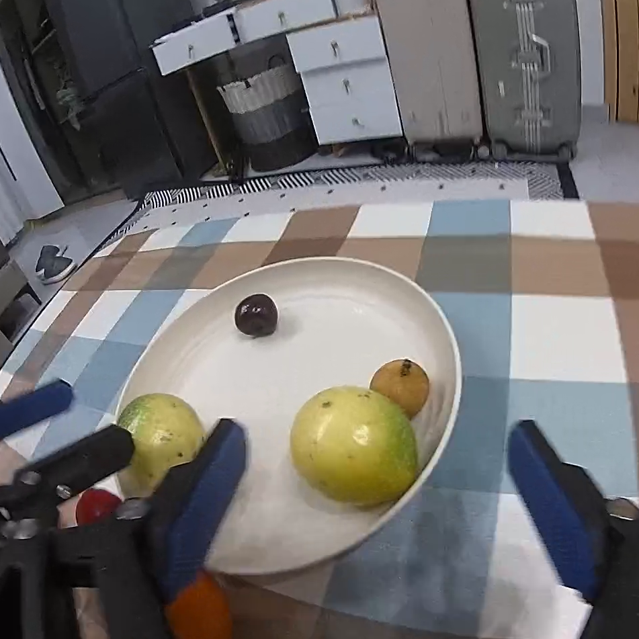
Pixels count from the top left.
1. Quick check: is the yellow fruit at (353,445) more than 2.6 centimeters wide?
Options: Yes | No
Yes
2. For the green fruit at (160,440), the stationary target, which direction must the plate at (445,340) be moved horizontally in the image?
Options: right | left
left
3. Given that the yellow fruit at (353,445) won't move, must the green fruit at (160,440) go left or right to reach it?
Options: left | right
right
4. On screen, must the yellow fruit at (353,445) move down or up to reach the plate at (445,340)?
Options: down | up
up
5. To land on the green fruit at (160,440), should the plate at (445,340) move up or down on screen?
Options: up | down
down
